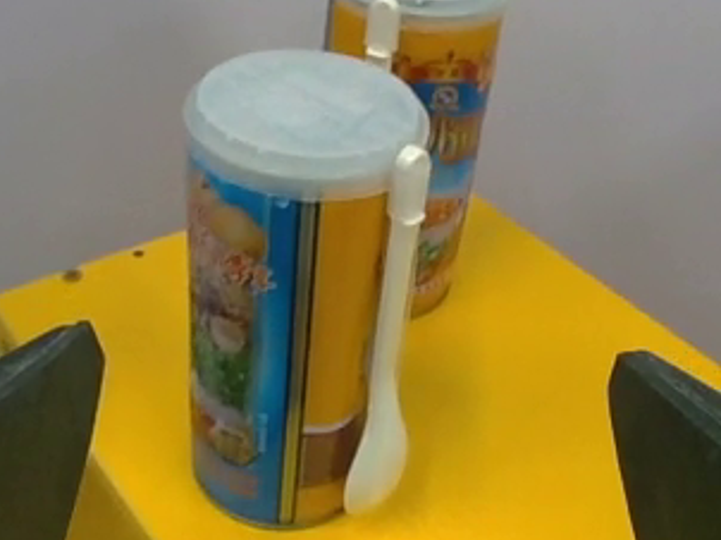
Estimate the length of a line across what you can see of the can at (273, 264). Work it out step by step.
Actual size ≈ 15.2 cm
Endpoints: (220, 505), (321, 53)
Size in pixels = √((321 − 220)² + (505 − 53)²) = 463 px
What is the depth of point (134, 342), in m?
0.374
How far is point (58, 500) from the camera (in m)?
0.132
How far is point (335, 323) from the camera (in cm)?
26.2
